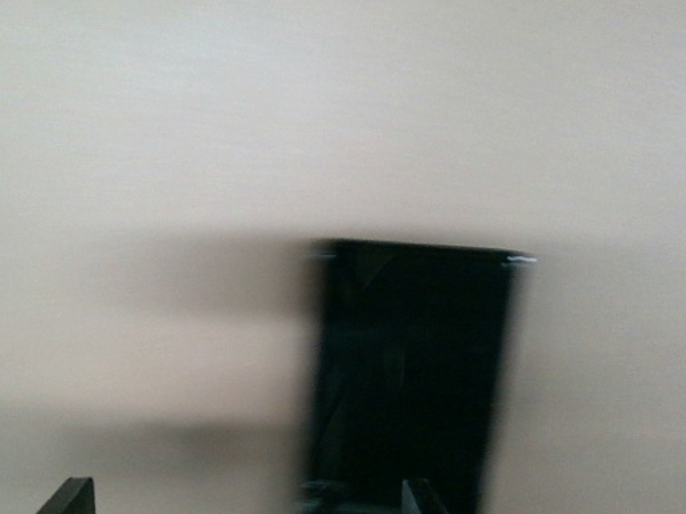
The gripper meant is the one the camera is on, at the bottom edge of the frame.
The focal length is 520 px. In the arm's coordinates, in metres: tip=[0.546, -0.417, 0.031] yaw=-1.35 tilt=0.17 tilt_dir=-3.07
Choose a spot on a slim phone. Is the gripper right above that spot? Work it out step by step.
Slim phone: at (414, 384)
Spot straight below the gripper: (257, 430)
Gap right in the picture: about 0.056 m
Gap up in the picture: about 0.022 m
Picture right, in the arm's axes = (cos(yaw), sin(yaw)) = (cos(-1.35), sin(-1.35)) = (0.219, -0.976)
Picture up, in the arm's axes = (-sin(yaw), cos(yaw)) = (0.976, 0.219)
Move = gap right * picture right + gap up * picture up = 0.056 * (0.219, -0.976) + 0.022 * (0.976, 0.219) = (0.034, -0.050) m
Target = tip + move = (0.546, -0.417) + (0.034, -0.050) = (0.580, -0.467) m
Distance to move = sqrt(0.034^2 + (-0.050)^2) = 0.060 m
Lined up (within 0.02 m)? 0.060 >= 0.02, so no
